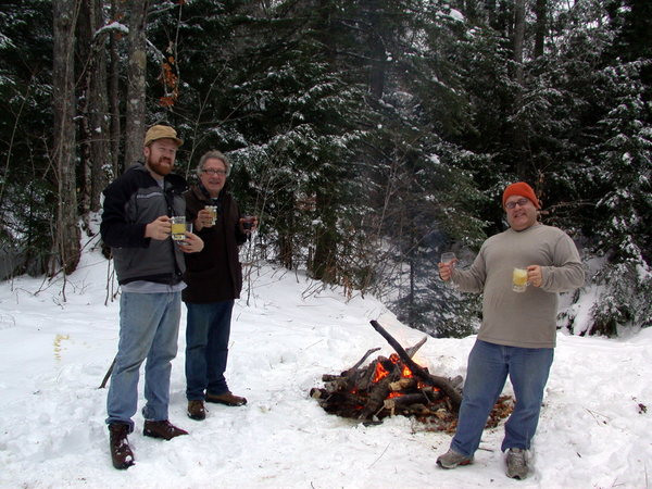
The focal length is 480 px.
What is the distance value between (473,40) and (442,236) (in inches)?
209

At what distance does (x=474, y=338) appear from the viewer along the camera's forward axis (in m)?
6.06

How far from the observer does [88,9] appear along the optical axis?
11.6 meters

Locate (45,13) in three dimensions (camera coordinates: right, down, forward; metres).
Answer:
(-6.99, -5.75, 12.00)

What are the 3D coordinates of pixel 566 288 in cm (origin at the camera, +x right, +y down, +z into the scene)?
(154, 28, 308)

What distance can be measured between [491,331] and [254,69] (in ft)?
31.4

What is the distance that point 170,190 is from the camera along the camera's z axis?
11.9 feet

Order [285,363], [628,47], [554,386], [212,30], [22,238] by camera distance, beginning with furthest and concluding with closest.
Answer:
[628,47]
[212,30]
[22,238]
[285,363]
[554,386]

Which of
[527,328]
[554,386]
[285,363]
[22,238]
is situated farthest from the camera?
[22,238]

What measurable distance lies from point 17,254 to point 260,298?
4752 mm

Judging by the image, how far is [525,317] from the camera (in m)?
3.28

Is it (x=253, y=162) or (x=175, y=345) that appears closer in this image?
(x=175, y=345)

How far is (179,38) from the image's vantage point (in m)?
12.1

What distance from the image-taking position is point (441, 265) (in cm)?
355

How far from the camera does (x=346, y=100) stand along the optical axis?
35.6ft

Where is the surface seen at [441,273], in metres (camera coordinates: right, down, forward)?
(0.86, 0.21, 3.58)

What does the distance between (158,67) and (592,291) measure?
1328 cm

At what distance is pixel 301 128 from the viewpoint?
10547 mm

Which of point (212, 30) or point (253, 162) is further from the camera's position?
point (212, 30)

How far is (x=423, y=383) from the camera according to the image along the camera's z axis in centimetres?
466

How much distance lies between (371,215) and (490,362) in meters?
8.85

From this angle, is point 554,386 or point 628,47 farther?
point 628,47

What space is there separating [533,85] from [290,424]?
15.1 meters
